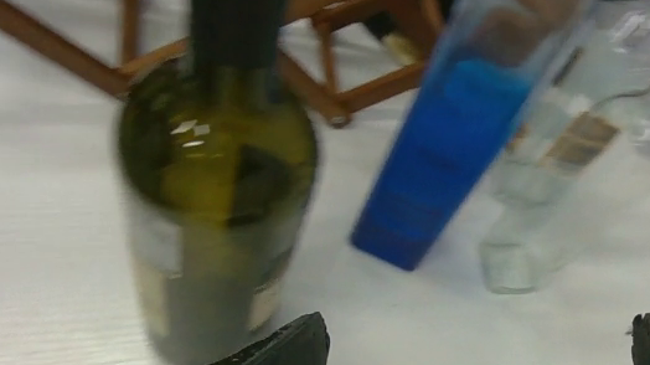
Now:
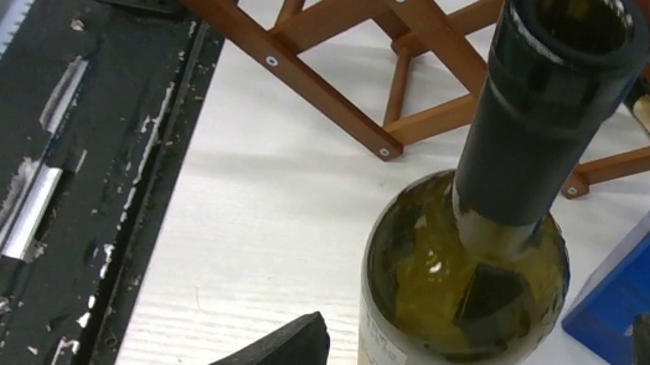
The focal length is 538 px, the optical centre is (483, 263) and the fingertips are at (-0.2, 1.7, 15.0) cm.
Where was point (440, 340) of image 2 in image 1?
[212, 208]
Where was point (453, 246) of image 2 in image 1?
[204, 107]
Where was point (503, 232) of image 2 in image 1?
[246, 79]
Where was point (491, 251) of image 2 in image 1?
[241, 99]
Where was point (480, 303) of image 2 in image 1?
[242, 160]
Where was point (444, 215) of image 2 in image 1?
[187, 83]
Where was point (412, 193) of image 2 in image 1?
[143, 83]
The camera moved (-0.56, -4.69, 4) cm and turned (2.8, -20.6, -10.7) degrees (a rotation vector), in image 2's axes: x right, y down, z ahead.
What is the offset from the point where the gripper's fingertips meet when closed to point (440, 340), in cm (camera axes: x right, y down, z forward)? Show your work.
In image 1: (212, 208)
Lens distortion: small
Corrected for the turn = (212, 208) rotated by (-2.8, 20.6, 10.7) degrees = (436, 211)
Parallax in y = 211 − 340 = -129 px
Pixels from centre = 211 − 263 = -52 px
Depth = (focal length × move down − pixels from centre × move ahead) / parallax = (538 × (-4.69) − (-52) × 4) / (-129) = (-2523.22 − (-208)) / (-129) = -2315.22 / (-129) = 17.9 cm
Right of the camera = (x − centre x) × depth / focal length = (440 − 483) × 17.9 / 538 = -1.4 cm
Down from the camera = (y − centre y) × depth / focal length = (340 − 263) × 17.9 / 538 = 2.6 cm
From the fingertips = (right, down, depth) − fingertips = (-1.4, 2.6, 17.9) − (-0.2, 1.7, 15.0) = (-1.2, 0.9, 2.9) cm
If I closed now, would that point be between the fingertips? no
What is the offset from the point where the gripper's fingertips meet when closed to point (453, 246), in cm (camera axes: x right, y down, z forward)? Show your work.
In image 1: (204, 107)
Lens distortion: small
Corrected for the turn = (204, 107) rotated by (-2.8, 20.6, 10.7) degrees = (446, 122)
Parallax in y = 122 − 246 = -124 px
Pixels from centre = 122 − 263 = -141 px
Depth = (focal length × move down − pixels from centre × move ahead) / parallax = (538 × (-4.69) − (-141) × 4) / (-124) = (-2523.22 − (-564)) / (-124) = -1959.22 / (-124) = 15.8 cm
Right of the camera = (x − centre x) × depth / focal length = (453 − 483) × 15.8 / 538 = -0.9 cm
Down from the camera = (y − centre y) × depth / focal length = (246 − 263) × 15.8 / 538 = -0.5 cm
From the fingertips = (right, down, depth) − fingertips = (-0.9, -0.5, 15.8) − (-0.2, 1.7, 15.0) = (-0.7, -2.2, 0.8) cm
If I closed now, would that point be between the fingertips? no
